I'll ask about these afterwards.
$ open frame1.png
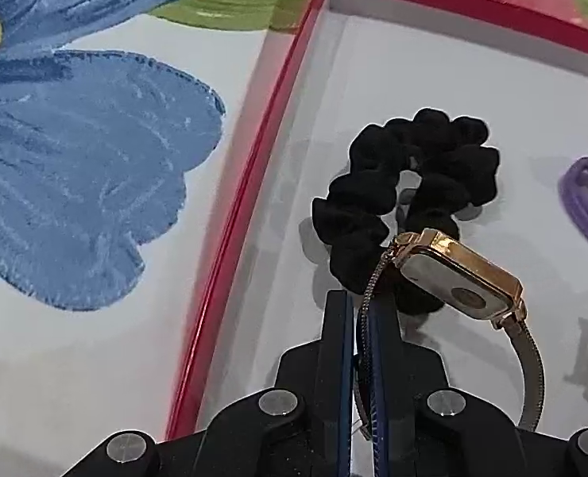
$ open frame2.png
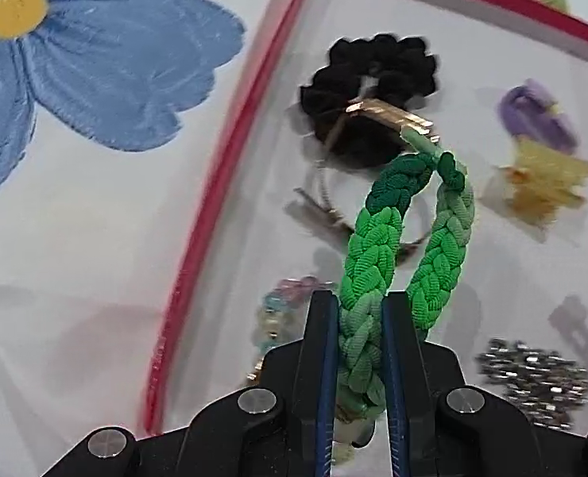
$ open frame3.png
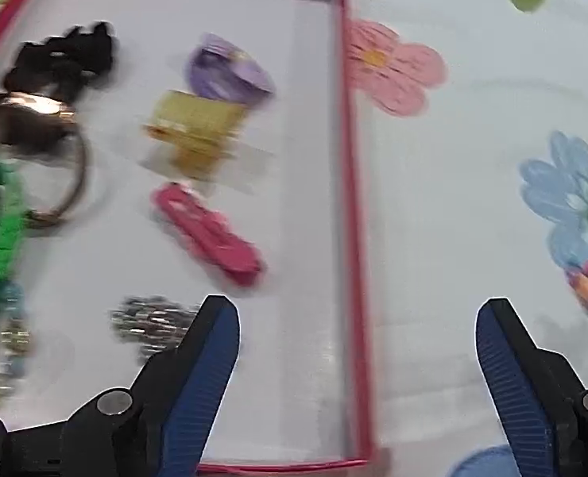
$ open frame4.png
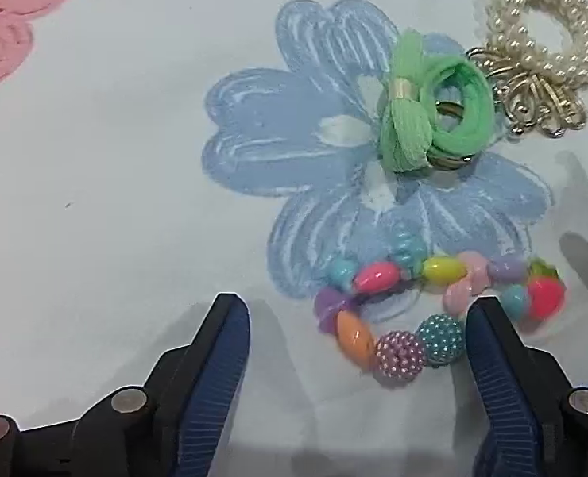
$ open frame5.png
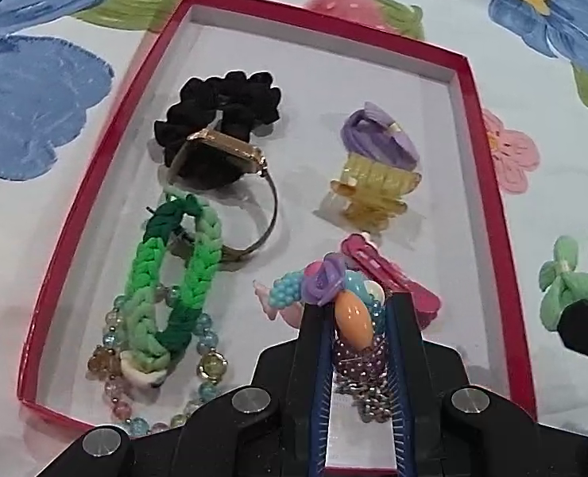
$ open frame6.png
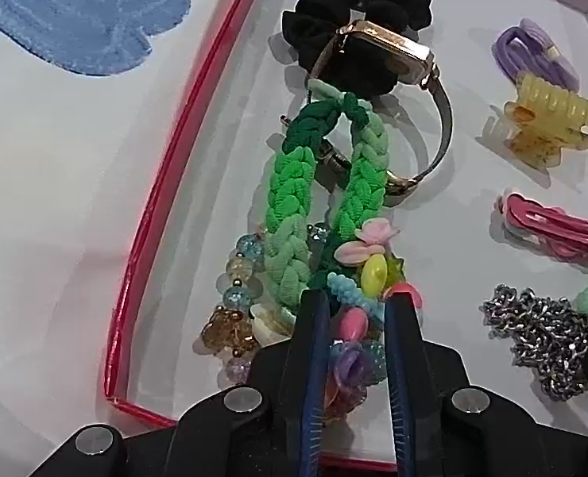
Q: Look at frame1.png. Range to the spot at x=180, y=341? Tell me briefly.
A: About 15.0 cm.
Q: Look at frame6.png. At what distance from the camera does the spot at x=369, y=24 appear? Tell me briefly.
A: Its depth is about 16.8 cm.
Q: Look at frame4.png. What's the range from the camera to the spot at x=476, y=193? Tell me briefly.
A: Maybe 14.7 cm.
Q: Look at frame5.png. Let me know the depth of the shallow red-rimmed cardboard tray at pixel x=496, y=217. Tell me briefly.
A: The shallow red-rimmed cardboard tray at pixel x=496, y=217 sits about 25.7 cm away.
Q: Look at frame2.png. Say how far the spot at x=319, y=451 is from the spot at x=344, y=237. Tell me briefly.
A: About 13.0 cm apart.
